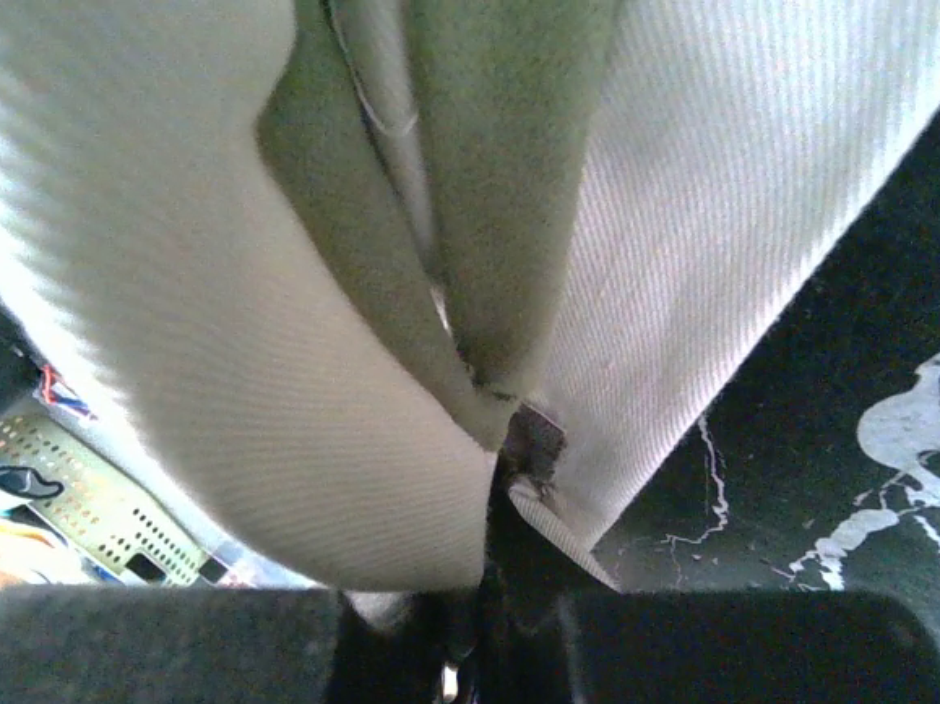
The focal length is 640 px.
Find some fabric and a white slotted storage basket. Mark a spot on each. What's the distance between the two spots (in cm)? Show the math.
Fabric: at (754, 122), depth ≈ 6.0 cm
White slotted storage basket: at (104, 511), depth ≈ 67.1 cm
Gap across the image ≈ 44.9 cm
Depth gap = 67.1 - 6.0 = 61.1 cm
Distance = sqrt(gap across the image^2 + depth gap^2) = sqrt(44.9^2 + 61.1^2) = 75.8 cm
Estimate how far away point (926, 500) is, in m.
0.080
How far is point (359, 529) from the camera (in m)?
0.068
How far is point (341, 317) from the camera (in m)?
0.065
